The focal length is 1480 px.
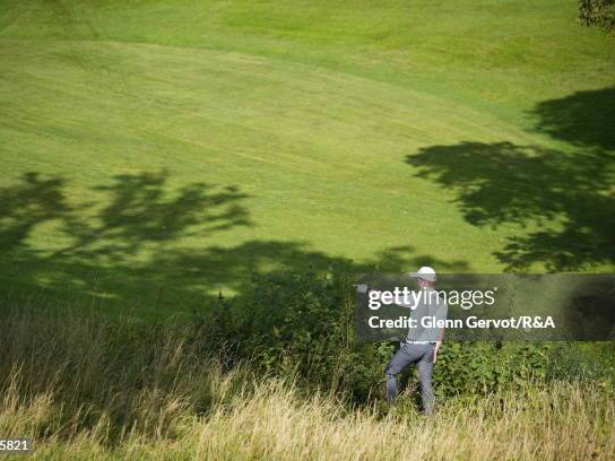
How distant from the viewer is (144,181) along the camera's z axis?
130ft

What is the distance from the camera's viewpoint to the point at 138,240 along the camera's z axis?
105ft

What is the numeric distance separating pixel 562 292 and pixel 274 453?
61.4 ft

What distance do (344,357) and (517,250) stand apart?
56.7ft

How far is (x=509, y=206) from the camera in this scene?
43405mm

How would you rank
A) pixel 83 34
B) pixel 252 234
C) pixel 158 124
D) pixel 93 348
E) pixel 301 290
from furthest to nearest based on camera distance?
1. pixel 83 34
2. pixel 158 124
3. pixel 252 234
4. pixel 301 290
5. pixel 93 348

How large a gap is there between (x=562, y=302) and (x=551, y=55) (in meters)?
49.8

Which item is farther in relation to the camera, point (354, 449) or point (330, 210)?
point (330, 210)

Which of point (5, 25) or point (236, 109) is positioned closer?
point (236, 109)

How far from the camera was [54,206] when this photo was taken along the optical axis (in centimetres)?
3438

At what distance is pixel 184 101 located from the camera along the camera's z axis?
56300mm

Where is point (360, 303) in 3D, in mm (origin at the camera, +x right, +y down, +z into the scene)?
(819, 1137, 23025)

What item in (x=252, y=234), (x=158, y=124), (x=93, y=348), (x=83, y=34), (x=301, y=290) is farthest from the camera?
(x=83, y=34)

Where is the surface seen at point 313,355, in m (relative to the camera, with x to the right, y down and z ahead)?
(0.09, 1.81, 21.46)

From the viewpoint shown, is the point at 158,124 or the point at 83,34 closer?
the point at 158,124

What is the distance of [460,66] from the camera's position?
253 ft

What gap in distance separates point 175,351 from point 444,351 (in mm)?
4503

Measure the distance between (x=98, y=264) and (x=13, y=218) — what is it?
176 inches

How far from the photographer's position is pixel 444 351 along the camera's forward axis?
2183 centimetres

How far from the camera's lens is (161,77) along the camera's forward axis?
62.3 metres

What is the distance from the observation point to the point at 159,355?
1995 centimetres

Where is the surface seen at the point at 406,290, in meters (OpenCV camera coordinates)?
(1.63, 1.00, 24.33)

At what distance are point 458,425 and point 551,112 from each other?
50.2 metres
